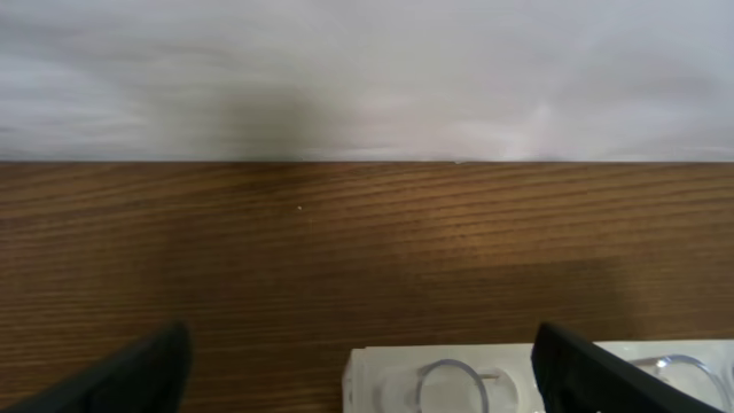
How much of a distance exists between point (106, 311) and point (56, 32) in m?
0.144

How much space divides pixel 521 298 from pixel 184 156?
0.242 meters

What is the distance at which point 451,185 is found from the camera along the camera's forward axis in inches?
10.47

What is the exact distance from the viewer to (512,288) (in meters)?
0.231

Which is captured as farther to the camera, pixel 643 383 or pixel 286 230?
pixel 286 230

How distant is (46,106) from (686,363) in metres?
0.326

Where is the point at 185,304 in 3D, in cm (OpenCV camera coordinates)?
(-10.1, 5.6, 21.3)

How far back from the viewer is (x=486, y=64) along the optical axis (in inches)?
7.96

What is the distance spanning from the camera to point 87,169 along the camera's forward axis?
252 mm

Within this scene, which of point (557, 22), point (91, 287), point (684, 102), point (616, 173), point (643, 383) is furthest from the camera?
point (616, 173)

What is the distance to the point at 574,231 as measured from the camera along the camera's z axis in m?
0.256

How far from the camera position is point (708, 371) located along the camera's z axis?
129 mm

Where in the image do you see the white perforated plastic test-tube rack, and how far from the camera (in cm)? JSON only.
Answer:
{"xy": [459, 384], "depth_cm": 12.2}

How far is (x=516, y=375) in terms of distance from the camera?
0.124 m

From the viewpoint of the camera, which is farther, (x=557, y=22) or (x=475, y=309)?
(x=475, y=309)

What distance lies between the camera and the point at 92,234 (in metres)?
0.229

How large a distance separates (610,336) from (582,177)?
118mm

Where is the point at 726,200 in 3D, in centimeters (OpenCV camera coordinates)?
(27.8, -0.5, 28.0)
